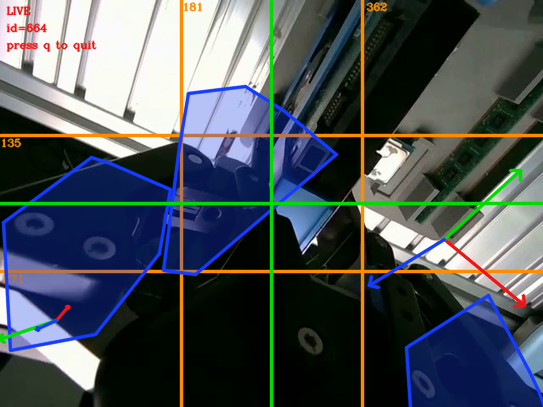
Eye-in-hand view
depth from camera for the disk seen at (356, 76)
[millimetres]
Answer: 101 mm
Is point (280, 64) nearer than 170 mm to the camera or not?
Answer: nope
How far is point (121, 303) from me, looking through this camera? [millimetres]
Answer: 69 mm
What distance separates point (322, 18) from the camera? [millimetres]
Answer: 221 mm
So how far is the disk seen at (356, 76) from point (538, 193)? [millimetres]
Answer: 279 mm
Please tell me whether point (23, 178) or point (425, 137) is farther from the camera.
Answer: point (23, 178)
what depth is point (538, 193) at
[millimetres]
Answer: 287 mm
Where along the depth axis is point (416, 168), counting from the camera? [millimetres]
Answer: 261 mm
